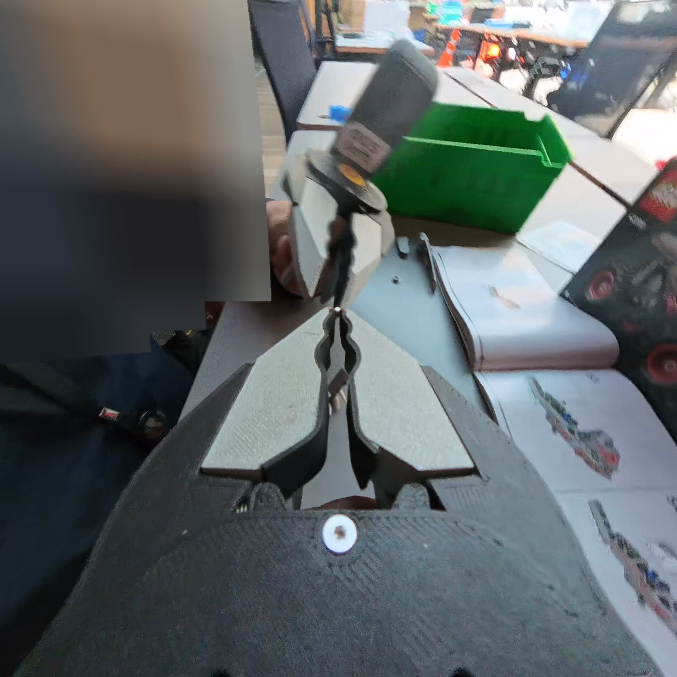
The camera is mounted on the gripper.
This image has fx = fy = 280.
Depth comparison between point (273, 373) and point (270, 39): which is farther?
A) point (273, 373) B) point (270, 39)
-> B) point (270, 39)
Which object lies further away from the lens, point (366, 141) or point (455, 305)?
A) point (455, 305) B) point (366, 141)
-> A) point (455, 305)
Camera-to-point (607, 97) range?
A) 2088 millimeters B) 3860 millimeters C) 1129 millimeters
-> C) 1129 millimeters
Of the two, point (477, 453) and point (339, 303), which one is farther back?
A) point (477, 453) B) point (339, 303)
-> B) point (339, 303)
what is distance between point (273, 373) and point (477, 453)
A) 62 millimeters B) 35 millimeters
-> A) 62 millimeters
